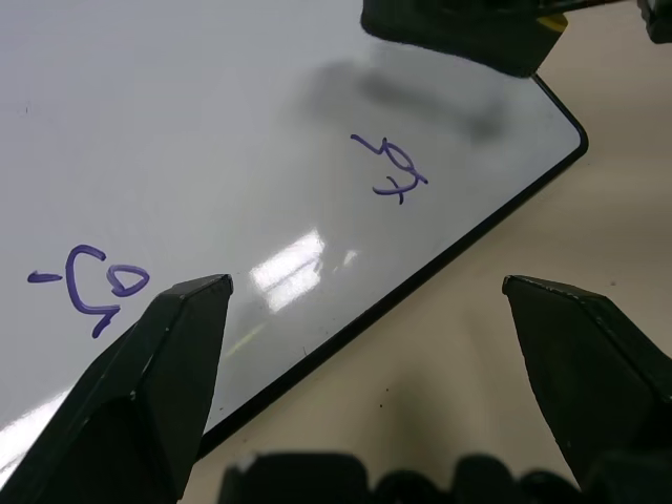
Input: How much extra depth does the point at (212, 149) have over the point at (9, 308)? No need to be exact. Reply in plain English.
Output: The point at (212, 149) is farther by 4 cm.
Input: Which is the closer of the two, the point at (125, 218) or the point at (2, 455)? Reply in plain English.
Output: the point at (2, 455)
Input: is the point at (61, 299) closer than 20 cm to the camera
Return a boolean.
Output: True
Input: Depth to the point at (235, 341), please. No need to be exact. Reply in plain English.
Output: It's about 13 cm away.
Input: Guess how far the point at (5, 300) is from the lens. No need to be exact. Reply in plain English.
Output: Roughly 12 cm from the viewpoint.
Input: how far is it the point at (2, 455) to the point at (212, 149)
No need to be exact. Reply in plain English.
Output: 11 cm or so.
